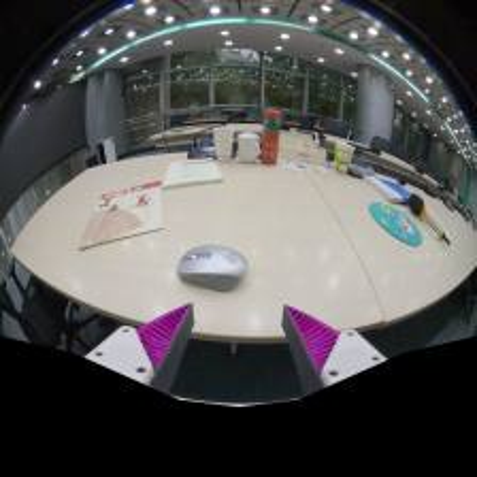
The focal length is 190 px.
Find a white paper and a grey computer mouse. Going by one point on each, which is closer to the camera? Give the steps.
White paper: at (192, 173), depth: about 56.9 cm
Grey computer mouse: at (211, 265), depth: about 24.0 cm
Compare the depths: 24.0 < 56.9
Closer: grey computer mouse
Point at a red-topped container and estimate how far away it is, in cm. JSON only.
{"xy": [271, 141], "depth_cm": 62.6}
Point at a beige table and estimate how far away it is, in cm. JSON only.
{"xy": [277, 224], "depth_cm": 36.9}
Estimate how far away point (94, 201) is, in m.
0.467
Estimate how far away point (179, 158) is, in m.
0.767
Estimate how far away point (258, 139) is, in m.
0.629
